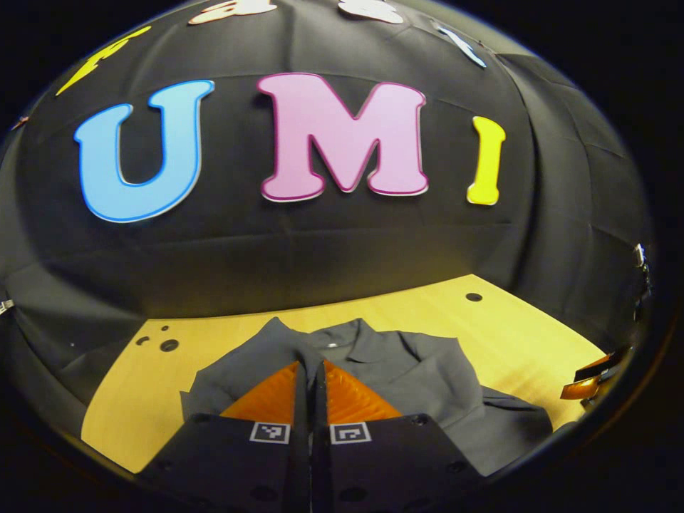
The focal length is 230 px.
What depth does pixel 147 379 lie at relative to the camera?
268 mm

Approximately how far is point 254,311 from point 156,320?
31.6 centimetres

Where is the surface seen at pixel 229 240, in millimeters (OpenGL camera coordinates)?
(-228, 39, -423)

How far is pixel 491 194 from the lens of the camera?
22.84 inches

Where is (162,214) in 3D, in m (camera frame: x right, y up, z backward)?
(-0.344, 0.099, -0.337)

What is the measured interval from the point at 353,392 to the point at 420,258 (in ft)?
1.824

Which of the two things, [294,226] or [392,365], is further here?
[294,226]

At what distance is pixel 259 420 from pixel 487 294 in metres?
0.762

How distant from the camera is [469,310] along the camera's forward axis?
21.88 inches

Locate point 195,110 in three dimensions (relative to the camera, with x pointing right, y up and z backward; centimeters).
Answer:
(-24.8, 30.7, -26.5)

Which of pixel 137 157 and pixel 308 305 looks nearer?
pixel 137 157

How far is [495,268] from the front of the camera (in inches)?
30.80

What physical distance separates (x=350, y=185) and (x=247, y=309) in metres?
0.423

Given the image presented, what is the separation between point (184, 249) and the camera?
39.6 centimetres

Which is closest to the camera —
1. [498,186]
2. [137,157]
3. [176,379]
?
[137,157]

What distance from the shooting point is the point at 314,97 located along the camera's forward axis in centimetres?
32.9

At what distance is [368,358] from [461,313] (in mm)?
328

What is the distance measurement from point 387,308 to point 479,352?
28.0 centimetres

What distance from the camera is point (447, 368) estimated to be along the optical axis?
1.093ft

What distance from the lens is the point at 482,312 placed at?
539mm

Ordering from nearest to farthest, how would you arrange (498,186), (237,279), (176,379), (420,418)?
(420,418), (176,379), (237,279), (498,186)

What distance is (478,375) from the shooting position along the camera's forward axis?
32.9 centimetres

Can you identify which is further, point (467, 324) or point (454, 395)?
point (467, 324)
